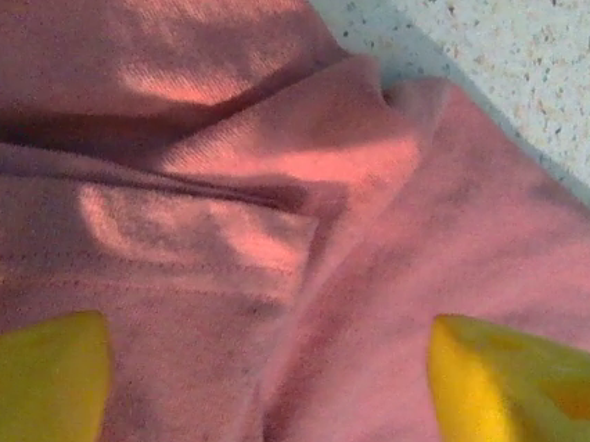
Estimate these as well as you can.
Work out how far left or right the pink cloth at [87, 105] is from the claw. Report lengths in cm. Digits only. Count left as positive.
Answer:
3.6
I need the approach-axis distance from the fingertips to the pink cloth at [87, 105]. Report lengths in cm. Digits only.
Answer:
3.3
wrist view, fingers at the pink cloth at [87, 105], up or down?
Answer:
up
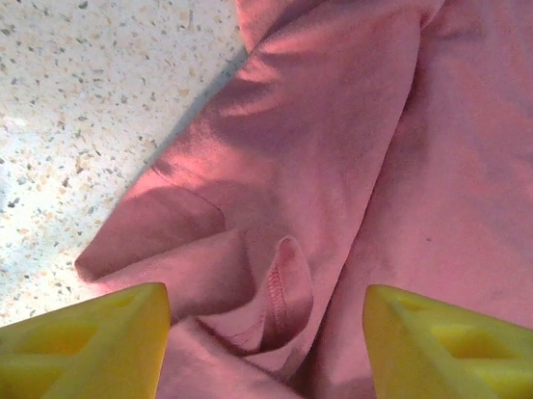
Work out how far left or right the pink cloth at [386, 141] is from the claw. Report lengths in cm. Digits only. Positive means left.
Answer:
-5.6
I need the approach-axis distance from the fingertips to the pink cloth at [386, 141]. Report lengths in cm. Digits only.
Answer:
9.6
